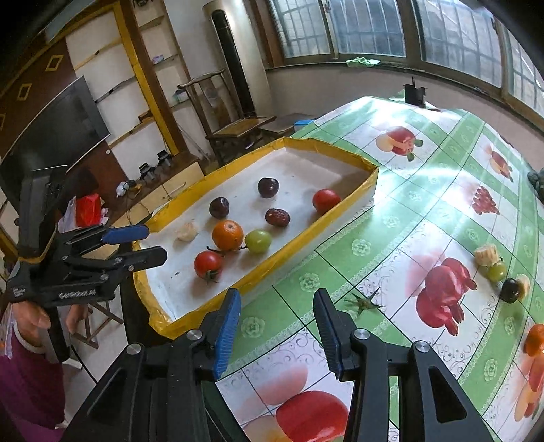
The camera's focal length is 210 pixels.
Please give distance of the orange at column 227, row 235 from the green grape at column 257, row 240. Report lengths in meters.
roughly 0.034 m
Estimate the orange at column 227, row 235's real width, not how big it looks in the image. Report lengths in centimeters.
roughly 3.6 cm
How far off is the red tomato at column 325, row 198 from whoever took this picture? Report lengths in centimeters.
It's 23.2 cm away.
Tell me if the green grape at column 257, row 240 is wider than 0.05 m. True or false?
false
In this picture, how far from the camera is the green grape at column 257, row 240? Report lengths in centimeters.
22.1 cm.
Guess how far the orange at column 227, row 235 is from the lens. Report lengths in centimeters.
Somewhere near 22.5 cm.
